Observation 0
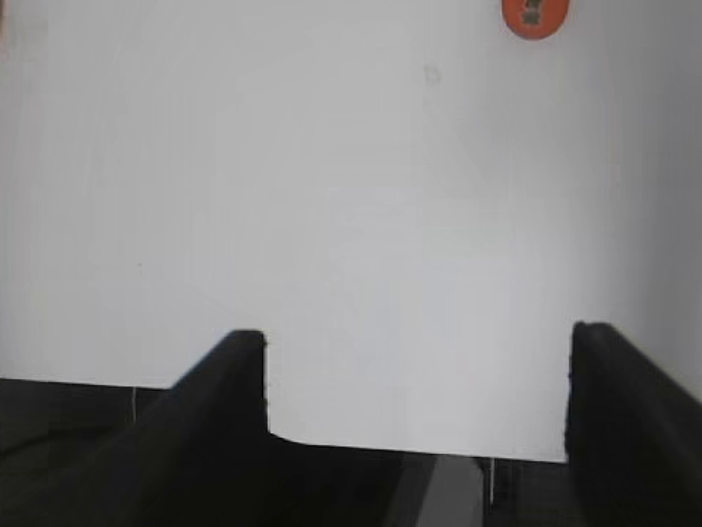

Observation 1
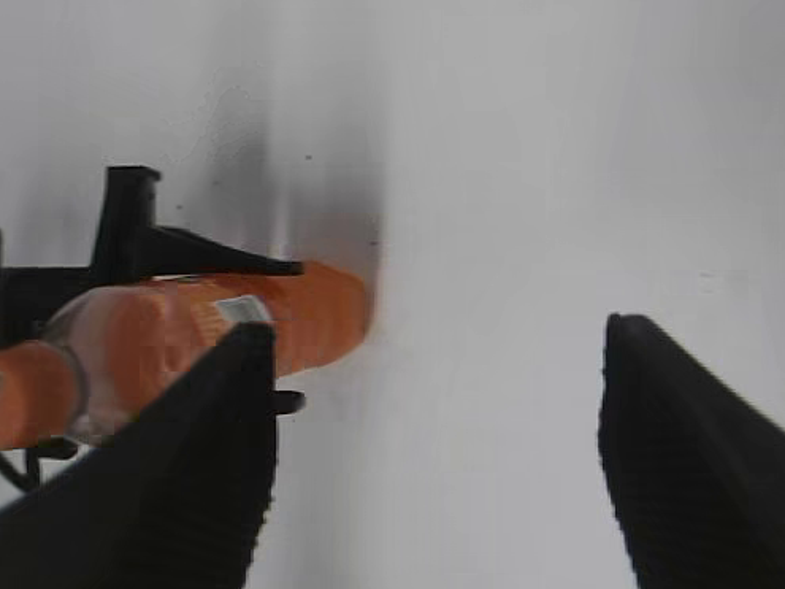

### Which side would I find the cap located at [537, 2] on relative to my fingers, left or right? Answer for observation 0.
right

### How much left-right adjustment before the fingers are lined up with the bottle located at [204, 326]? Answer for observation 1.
left 8.5 cm

